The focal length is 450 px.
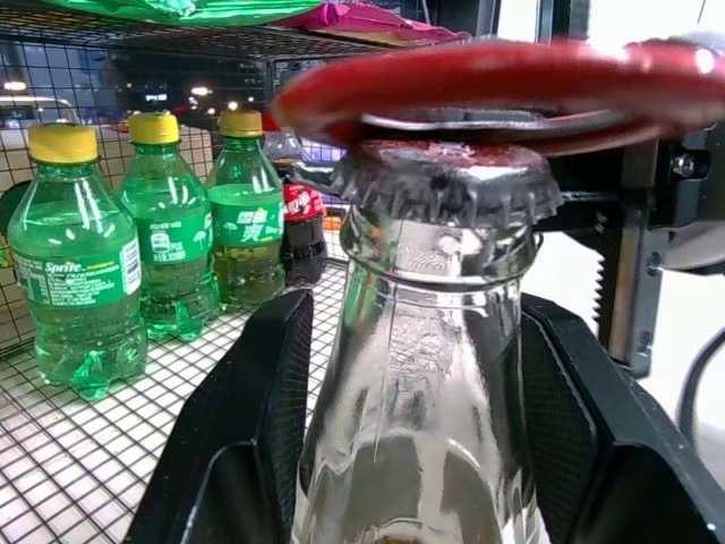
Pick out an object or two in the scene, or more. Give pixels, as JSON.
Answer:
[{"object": "bottle", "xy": [424, 431]}, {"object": "opener", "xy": [500, 85]}]

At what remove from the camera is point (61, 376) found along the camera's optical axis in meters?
0.27

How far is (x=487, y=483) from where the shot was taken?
0.07 m

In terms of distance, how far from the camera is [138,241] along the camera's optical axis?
0.984ft

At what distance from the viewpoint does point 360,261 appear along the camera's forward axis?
0.08 meters

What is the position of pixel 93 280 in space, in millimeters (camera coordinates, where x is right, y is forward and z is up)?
(-151, 248, -4)

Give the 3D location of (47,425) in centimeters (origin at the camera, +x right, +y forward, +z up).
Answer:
(-18.5, 25.7, -8.9)

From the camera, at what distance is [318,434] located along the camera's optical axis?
0.08m

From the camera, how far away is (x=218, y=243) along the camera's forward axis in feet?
1.17

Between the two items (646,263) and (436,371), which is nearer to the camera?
(436,371)

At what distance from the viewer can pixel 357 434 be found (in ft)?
0.26

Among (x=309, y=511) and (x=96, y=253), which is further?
(x=96, y=253)

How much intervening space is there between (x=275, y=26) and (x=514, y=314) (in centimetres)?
20.9

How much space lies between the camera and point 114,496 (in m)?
0.21

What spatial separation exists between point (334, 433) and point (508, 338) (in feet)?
0.12

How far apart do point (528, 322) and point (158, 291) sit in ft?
0.98

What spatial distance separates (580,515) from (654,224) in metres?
0.09

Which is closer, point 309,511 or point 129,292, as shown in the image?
point 309,511
